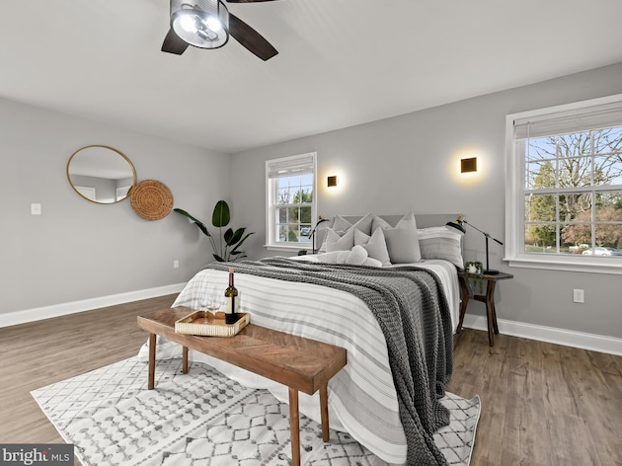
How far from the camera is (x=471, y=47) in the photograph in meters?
2.31

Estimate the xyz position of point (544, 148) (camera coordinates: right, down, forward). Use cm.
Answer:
(227, -82, 297)

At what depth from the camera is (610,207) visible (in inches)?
105

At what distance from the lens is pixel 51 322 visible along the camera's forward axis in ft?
11.4

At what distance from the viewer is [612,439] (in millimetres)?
1537

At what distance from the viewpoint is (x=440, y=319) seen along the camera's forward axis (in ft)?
6.56

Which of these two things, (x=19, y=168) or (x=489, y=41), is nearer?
(x=489, y=41)

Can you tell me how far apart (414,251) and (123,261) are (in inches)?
154

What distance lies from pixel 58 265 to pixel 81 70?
2.35m

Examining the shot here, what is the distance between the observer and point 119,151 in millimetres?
4241

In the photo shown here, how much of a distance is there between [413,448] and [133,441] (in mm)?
1326

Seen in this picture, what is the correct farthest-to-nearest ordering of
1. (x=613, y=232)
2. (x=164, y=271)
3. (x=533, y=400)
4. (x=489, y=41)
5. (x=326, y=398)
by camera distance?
1. (x=164, y=271)
2. (x=613, y=232)
3. (x=489, y=41)
4. (x=533, y=400)
5. (x=326, y=398)

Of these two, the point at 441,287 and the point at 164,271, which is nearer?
the point at 441,287

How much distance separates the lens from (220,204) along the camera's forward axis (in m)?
5.29

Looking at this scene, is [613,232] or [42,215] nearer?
[613,232]

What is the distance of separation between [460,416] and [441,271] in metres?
1.07

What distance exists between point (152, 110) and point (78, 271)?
2231 millimetres

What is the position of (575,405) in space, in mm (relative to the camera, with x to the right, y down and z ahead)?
(1575, 1027, 1827)

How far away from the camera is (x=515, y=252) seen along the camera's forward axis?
120 inches

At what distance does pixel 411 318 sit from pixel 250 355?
0.85 metres

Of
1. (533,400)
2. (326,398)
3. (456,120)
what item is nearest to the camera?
(326,398)

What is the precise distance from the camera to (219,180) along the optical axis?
18.3ft

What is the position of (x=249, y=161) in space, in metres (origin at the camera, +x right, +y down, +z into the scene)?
(-1.08, -1.26, 5.41)
